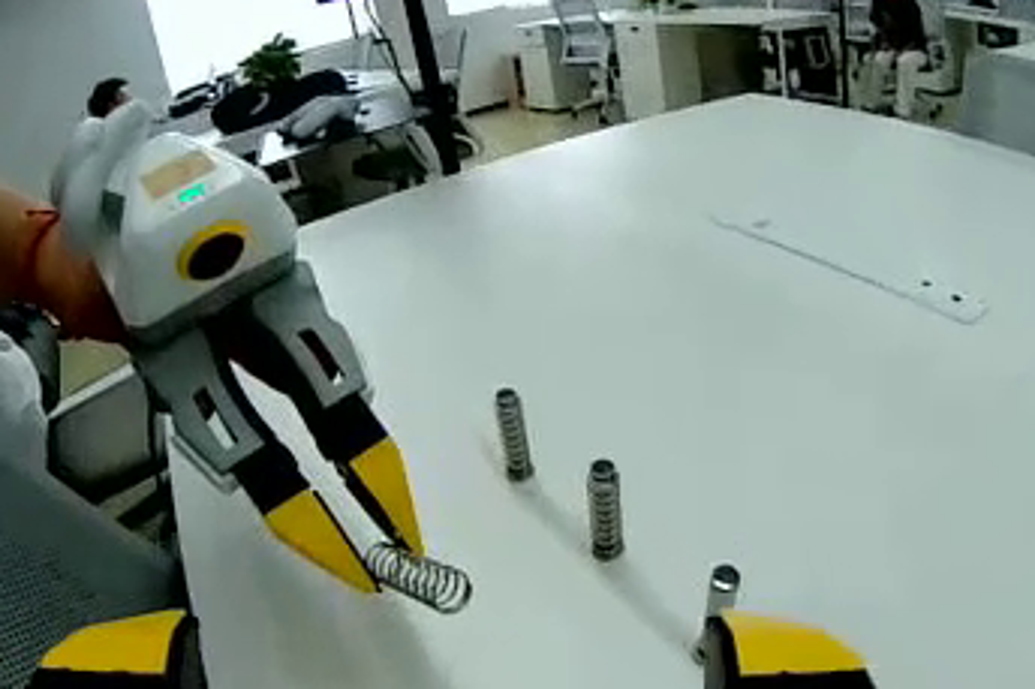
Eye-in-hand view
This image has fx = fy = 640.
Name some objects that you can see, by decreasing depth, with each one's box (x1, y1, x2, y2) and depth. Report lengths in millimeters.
- white desk: [602, 6, 833, 120]; 3600 mm
- green potted plant: [241, 33, 301, 87]; 2945 mm
- white desk: [196, 72, 418, 168]; 1155 mm

